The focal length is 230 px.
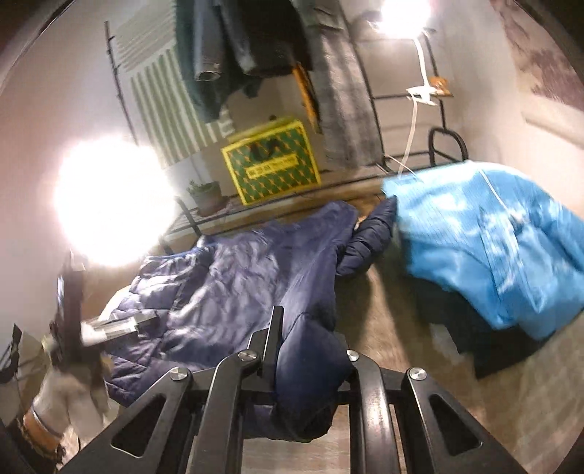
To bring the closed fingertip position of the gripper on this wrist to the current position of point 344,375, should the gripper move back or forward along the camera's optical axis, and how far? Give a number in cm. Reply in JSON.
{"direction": "back", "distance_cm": 5.7}

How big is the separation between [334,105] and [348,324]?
0.622m

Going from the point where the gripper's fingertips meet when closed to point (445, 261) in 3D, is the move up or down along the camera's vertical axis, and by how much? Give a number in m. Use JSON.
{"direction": "up", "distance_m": 0.027}

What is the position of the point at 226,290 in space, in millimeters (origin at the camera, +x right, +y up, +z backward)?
(-107, -60, -344)

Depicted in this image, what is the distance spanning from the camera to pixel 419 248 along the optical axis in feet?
0.765

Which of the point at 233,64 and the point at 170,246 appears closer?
the point at 233,64

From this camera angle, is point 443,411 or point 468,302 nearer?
point 443,411

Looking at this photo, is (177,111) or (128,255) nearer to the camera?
(128,255)

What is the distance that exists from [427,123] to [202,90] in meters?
1.246

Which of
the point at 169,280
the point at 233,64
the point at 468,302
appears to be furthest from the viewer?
the point at 233,64

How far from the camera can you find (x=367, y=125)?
66.7 cm

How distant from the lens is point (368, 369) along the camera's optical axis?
0.074 meters

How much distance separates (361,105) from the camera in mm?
624

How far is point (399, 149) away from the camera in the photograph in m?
1.164

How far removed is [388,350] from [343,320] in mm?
67

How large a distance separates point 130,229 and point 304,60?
77.6cm

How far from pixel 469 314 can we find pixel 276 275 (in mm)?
257

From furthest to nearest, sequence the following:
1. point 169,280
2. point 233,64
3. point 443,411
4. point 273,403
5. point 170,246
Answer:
1. point 170,246
2. point 233,64
3. point 169,280
4. point 273,403
5. point 443,411

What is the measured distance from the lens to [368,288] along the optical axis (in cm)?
27.8

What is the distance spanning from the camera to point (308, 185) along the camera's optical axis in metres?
0.880

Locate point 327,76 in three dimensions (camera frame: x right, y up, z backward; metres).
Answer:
(0.099, 0.525, -0.512)

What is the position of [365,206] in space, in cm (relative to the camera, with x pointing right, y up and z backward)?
(36.4, 23.6, -109.0)

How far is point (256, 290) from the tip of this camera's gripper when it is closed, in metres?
0.203

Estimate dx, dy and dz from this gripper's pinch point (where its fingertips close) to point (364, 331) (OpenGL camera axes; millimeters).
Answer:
(78, -52, -102)

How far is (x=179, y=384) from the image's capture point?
0.199 ft

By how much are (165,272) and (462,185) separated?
590 millimetres

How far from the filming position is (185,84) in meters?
0.520
